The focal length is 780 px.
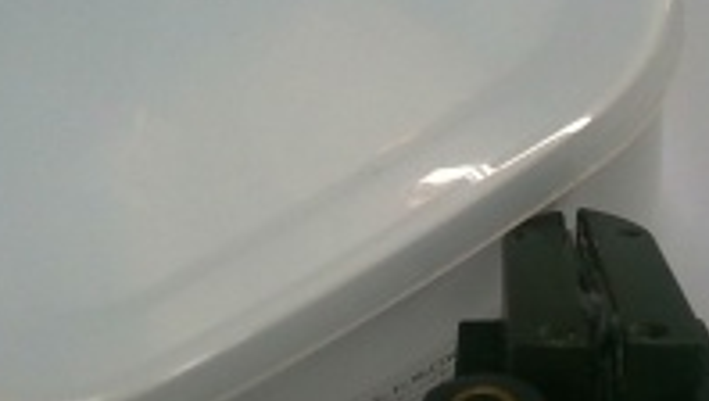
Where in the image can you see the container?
(230, 109)

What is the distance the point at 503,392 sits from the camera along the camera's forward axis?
69 millimetres

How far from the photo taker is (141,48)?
13.1cm

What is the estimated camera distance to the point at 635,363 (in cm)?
7.1

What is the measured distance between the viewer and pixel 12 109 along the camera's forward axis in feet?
0.434
